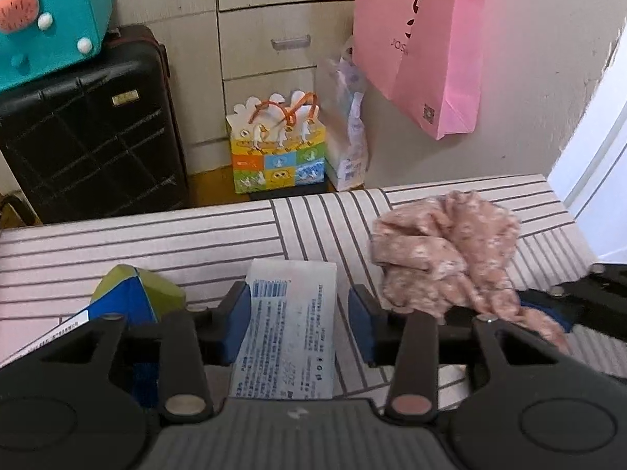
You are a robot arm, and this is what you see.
I want a half-size crop that excludes the part of the pink shopping bag at (420, 34). Which half do I discard, right or left?
A) left B) right
Answer: B
To bring the pink shopping bag at (420, 34) to the middle of the view, should the image content be dragged left or right?
A) right B) left
Answer: B
